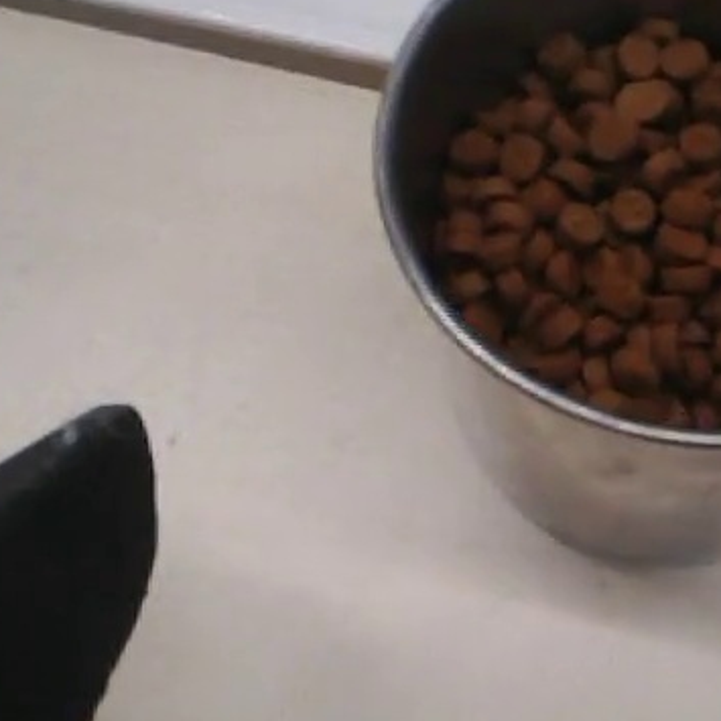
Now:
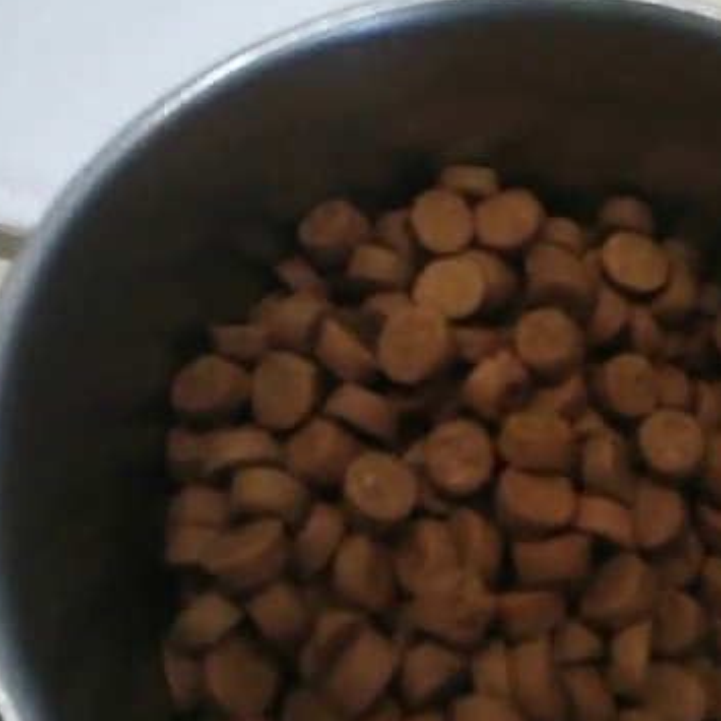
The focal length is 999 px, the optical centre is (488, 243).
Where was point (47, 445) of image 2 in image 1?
on the gripper
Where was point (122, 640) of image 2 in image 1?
on the gripper
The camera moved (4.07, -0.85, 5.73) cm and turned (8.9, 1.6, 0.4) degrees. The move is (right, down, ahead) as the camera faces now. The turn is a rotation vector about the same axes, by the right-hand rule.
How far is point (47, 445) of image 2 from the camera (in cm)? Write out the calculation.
Same point in image 1: it moves with the camera, so can't triangulate
Depth by eye ≈ 9.5 cm
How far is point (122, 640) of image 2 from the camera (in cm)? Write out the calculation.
Same point in image 1: it moves with the camera, so can't triangulate
Depth by eye ≈ 10.5 cm
